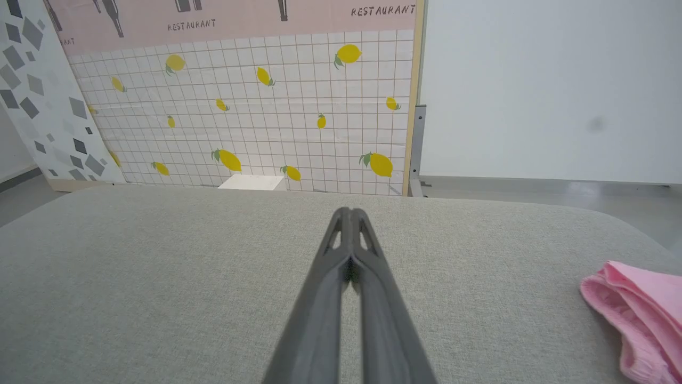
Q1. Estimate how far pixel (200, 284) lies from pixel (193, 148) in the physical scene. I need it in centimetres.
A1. Close to 89.9 cm.

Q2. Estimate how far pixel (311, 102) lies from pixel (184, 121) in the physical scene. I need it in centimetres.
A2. Close to 50.0 cm.

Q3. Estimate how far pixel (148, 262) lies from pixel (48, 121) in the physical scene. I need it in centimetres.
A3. Close to 134.0 cm.

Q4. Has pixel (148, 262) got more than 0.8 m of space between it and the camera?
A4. no

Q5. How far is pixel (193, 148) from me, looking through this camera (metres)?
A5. I'd estimate 1.025 m.

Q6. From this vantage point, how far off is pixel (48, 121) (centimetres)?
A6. Roughly 107.4 cm from the viewpoint.

